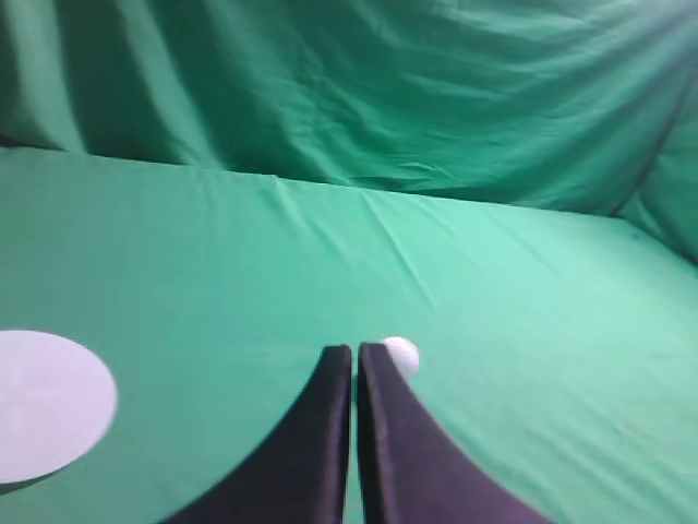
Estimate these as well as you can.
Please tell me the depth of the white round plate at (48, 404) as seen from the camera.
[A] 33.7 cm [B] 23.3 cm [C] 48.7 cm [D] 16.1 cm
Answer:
[A]
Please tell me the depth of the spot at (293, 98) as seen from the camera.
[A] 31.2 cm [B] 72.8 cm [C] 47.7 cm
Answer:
[B]
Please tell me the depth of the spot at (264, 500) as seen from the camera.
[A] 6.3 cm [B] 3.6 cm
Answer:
[A]
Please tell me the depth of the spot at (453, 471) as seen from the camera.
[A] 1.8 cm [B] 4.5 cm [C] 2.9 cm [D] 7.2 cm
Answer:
[D]
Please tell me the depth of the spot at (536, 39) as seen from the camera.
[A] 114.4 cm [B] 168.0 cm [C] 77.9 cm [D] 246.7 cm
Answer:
[C]
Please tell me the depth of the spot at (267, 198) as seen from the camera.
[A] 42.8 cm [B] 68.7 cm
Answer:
[B]
